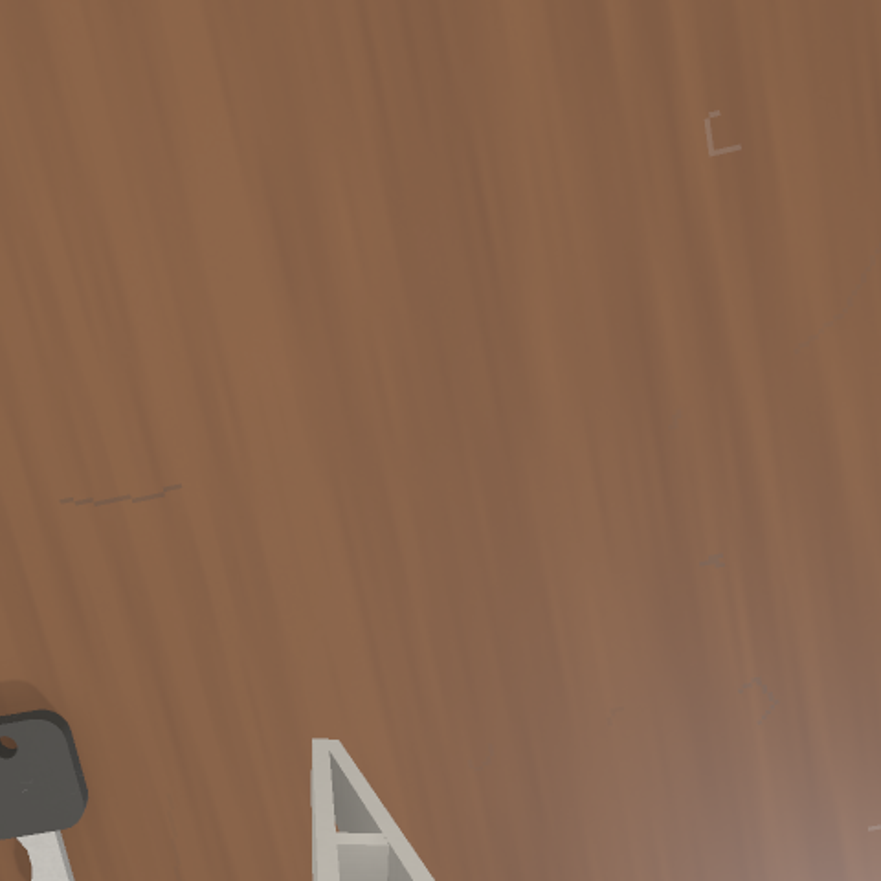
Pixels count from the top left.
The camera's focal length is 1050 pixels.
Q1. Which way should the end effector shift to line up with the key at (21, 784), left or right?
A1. Left.

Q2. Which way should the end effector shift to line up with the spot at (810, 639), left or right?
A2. Right.

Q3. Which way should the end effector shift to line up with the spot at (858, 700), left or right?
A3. Right.

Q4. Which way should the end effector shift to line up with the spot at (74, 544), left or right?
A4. Left.

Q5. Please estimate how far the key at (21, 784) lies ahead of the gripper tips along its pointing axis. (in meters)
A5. Roughly 0.055 m.

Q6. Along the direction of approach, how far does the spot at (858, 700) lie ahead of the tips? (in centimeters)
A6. Roughly 5.3 cm.

